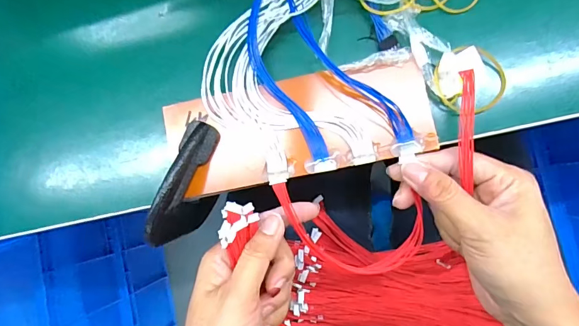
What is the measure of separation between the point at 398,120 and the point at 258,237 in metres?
0.13

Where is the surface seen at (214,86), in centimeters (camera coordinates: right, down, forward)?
(-5.7, -5.8, 30.5)

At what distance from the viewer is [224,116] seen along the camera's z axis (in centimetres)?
30.3

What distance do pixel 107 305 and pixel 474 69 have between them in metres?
0.78

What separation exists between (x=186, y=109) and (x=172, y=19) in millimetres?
260

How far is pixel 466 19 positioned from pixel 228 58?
179 millimetres

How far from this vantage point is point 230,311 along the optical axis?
256mm

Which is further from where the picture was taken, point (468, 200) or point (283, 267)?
point (283, 267)

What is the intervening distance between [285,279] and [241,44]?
177mm

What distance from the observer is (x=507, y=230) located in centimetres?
24.6

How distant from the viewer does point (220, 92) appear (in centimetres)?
30.5

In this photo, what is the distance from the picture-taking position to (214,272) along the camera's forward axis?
0.28m

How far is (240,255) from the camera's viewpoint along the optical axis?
27.8 centimetres

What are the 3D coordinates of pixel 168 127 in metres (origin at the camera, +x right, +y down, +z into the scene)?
(-0.093, -0.027, 0.308)

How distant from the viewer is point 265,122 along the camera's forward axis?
29.7cm

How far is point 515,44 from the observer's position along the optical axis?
0.960 feet

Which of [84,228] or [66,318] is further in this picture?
[84,228]

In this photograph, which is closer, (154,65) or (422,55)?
(422,55)

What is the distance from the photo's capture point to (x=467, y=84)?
271 millimetres

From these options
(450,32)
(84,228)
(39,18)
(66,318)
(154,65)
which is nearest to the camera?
(450,32)

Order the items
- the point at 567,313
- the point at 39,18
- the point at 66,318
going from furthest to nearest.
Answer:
the point at 66,318 → the point at 39,18 → the point at 567,313

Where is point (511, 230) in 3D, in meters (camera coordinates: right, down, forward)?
(0.137, 0.041, 0.247)

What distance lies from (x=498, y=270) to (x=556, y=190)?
0.60 metres
